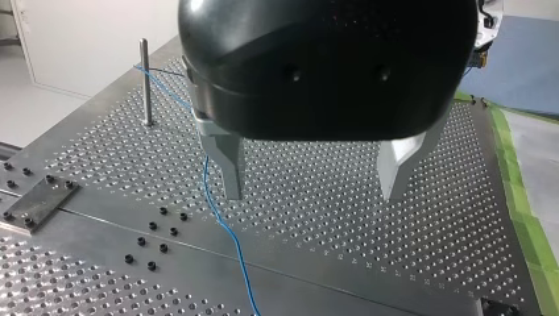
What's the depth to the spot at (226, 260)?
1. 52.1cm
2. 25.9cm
1
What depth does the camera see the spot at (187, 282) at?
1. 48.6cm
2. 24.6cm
1
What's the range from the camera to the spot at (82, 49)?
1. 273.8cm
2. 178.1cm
2
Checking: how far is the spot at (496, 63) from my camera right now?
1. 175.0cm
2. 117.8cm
2
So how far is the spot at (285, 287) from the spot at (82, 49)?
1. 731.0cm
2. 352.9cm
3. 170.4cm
3
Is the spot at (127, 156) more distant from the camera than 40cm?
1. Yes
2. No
1
